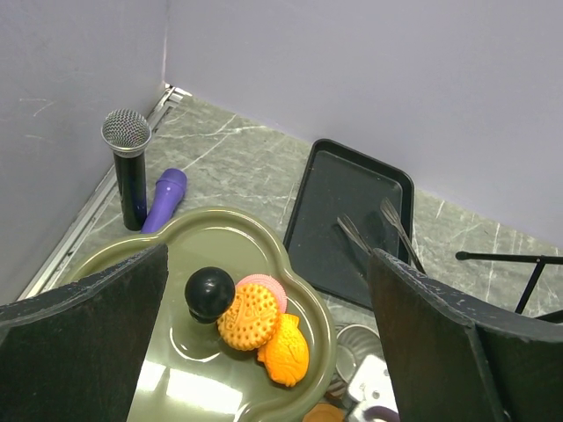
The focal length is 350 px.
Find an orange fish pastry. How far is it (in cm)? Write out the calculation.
Pixel: (284, 355)
Edges: (271, 378), (300, 332)
Apparent size = √((300 − 271)² + (378 − 332)²) = 54 px
True size ≈ 3.7 cm
Depth = focal length × true size / apparent size = 350 × 3.7 / 54 = 24.0 cm
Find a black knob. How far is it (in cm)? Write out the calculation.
Pixel: (209, 287)
Edges: (190, 311), (227, 274)
Apparent size = √((227 − 190)² + (311 − 274)²) = 52 px
True size ≈ 3.0 cm
Depth = focal length × true size / apparent size = 350 × 3.0 / 52 = 20.2 cm
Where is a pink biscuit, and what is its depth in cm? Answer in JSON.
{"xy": [268, 281], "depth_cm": 28.1}
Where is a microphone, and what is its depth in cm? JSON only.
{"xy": [126, 131], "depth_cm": 37.8}
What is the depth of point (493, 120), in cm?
62.4
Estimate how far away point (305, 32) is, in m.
0.588
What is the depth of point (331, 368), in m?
0.258
